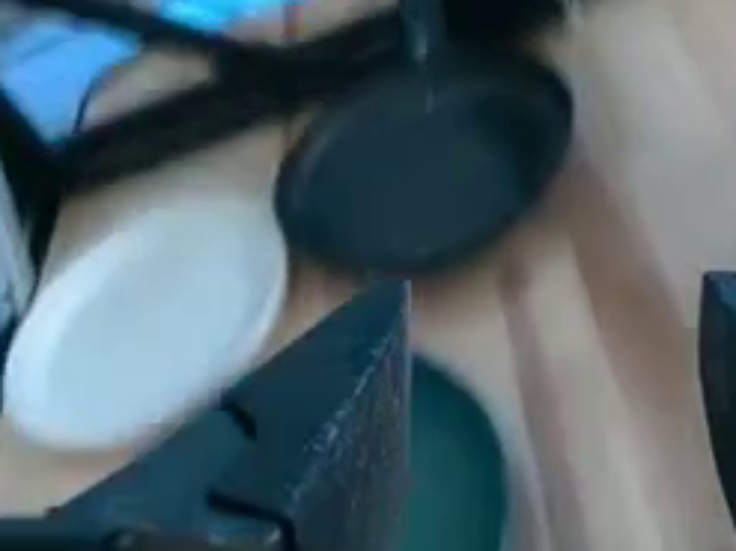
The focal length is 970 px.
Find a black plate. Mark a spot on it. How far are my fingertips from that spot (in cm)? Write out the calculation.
Where the fingertips would meet: at (558, 314), depth ≈ 10.9 cm
Black plate: at (424, 165), depth ≈ 61.3 cm
Ahead = object depth - fingertip depth = 61.3 - 10.9 = 50.4 cm
Right of the fingertips ≈ -3.6 cm
Down from the fingertips ≈ -0.9 cm
Total distance = √(ahead² + right² + down²) = √(50.4² + (-3.6)² + (-0.9)²) = 50.5 cm
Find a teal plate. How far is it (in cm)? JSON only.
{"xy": [451, 549], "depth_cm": 40.4}
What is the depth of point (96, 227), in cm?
69.6
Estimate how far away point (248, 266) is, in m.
0.604
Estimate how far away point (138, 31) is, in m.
0.667
